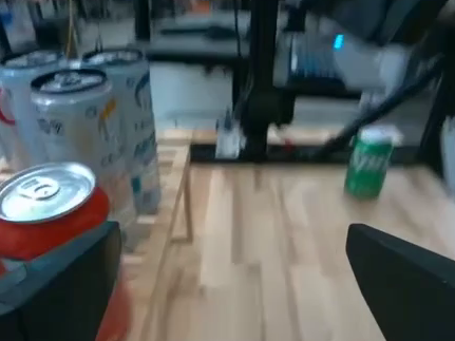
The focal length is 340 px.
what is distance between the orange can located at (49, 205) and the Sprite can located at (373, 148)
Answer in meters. 0.538
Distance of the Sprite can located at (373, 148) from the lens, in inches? 22.3
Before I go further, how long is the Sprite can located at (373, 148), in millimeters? 128
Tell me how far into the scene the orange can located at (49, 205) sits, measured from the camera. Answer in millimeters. 173
